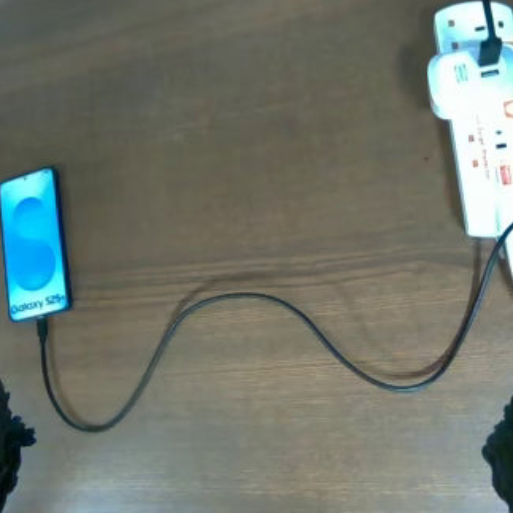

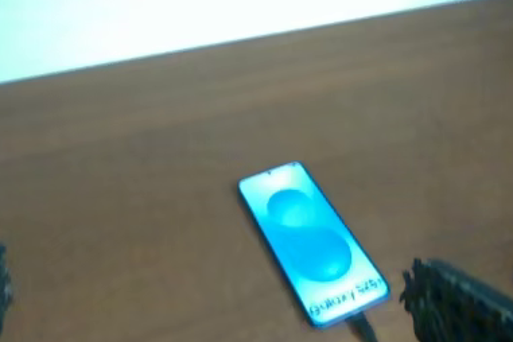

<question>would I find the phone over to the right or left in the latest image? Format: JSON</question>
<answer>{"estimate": "right"}</answer>
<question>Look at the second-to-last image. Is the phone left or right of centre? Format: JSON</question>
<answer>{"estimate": "left"}</answer>
